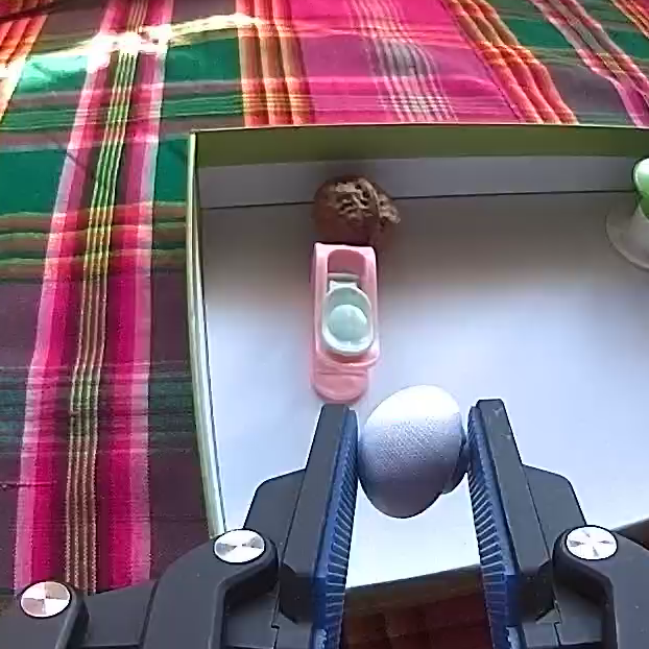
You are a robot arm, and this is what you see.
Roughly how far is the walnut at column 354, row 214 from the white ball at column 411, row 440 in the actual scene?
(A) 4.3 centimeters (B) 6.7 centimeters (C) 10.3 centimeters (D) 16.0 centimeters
(C)
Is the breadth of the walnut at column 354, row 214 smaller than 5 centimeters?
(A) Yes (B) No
(A)
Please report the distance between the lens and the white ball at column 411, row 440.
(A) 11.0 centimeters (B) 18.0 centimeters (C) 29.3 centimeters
(A)
